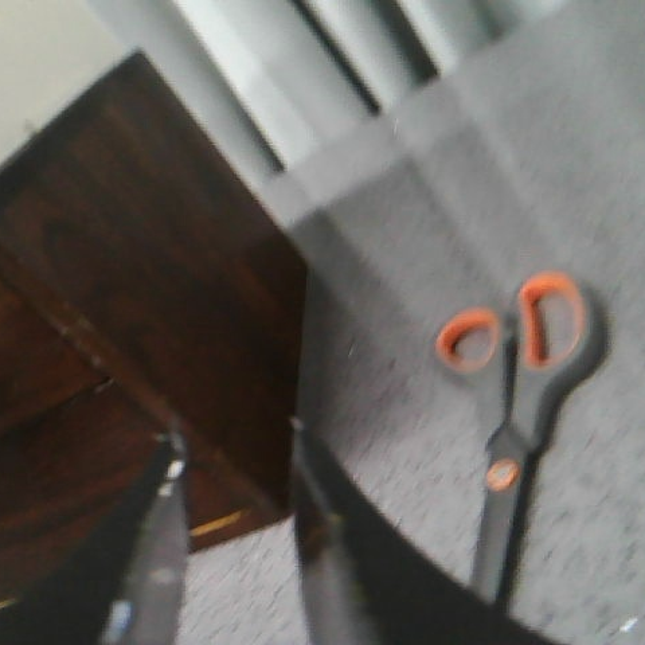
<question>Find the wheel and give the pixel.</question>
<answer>I can't spot any wheel.</answer>
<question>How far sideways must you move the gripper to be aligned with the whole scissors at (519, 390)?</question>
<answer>right 11.9 cm</answer>
